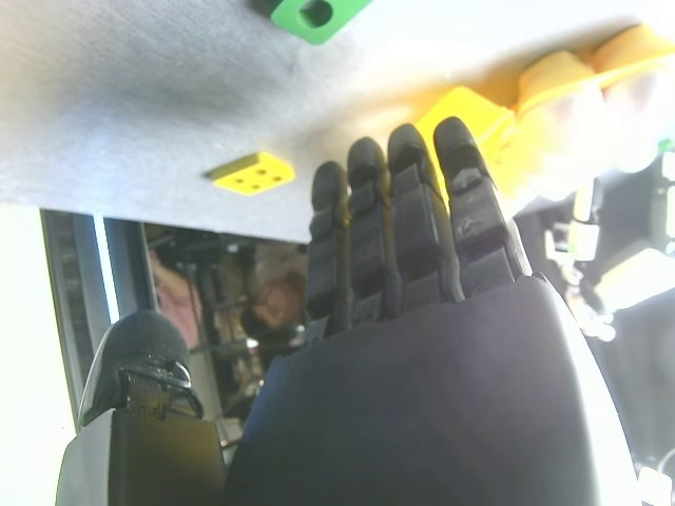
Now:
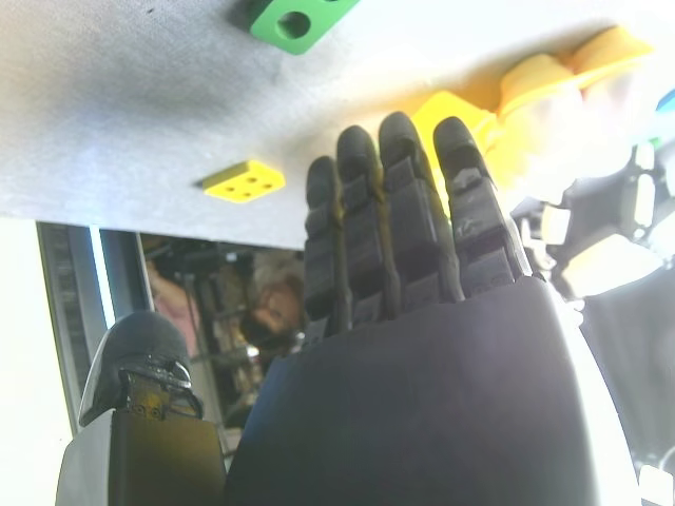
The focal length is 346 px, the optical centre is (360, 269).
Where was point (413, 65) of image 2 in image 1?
[433, 59]
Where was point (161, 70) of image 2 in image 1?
[176, 56]
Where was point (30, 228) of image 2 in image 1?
[34, 215]
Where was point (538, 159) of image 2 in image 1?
[554, 159]
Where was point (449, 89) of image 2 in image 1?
[467, 84]
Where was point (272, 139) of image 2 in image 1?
[284, 131]
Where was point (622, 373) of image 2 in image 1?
[623, 375]
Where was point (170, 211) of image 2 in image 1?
[177, 201]
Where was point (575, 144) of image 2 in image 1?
[593, 145]
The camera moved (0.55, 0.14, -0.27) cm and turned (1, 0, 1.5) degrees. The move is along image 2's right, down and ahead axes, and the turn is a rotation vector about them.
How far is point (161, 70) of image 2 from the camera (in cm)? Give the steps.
Same point in image 1: (176, 56)
Lens distortion: small
Without the rotation = (176, 56) rotated by (-1, 0, -1.5) degrees = (173, 69)
Shift in x = 173 − 161 = 12 px
Pixels from centre = 173 − 360 = -187 px
Depth = (focal length × move right − pixels from centre × move ahead) / shift = (346 × 0.55 − (-187) × (-0.27)) / 12 = (190.3 − 50.49) / 12 = 139.81 / 12 = 11.7 cm
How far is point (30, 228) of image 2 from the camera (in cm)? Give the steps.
Same point in image 1: (34, 215)
Lens distortion: small
Without the rotation = (34, 215) rotated by (-1, 0, -1.5) degrees = (34, 230)
Shift in x = 34 − 30 = 4 px, too small to triangulate
Estimated depth ≈ 33.7 cm
